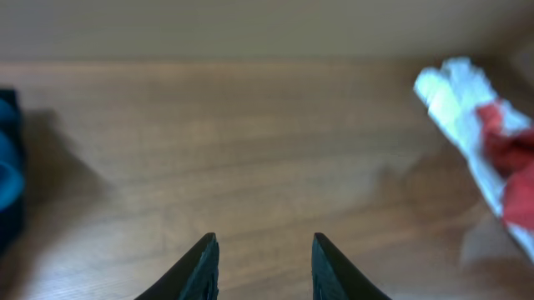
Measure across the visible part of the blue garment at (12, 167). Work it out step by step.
Real size ≈ 17.8 cm
Edges: (12, 90), (12, 240)
Size in the image = 240 − 90 = 150 px
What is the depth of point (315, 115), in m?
0.489
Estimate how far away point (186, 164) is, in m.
0.384
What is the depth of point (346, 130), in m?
0.486
